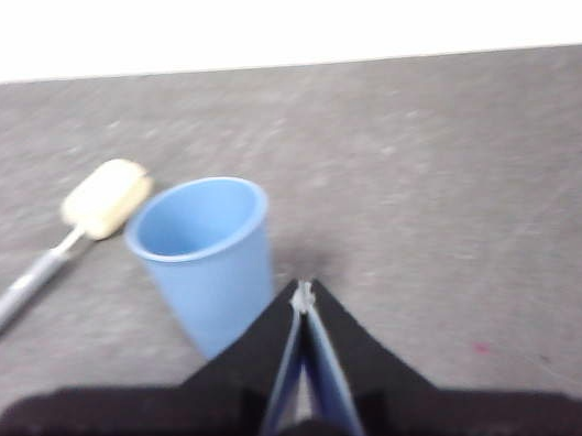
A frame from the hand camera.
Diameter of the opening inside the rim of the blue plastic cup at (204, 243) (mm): 76mm
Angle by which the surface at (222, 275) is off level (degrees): 85 deg
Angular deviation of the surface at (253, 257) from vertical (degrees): 4 deg
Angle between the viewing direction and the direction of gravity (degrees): 54 deg
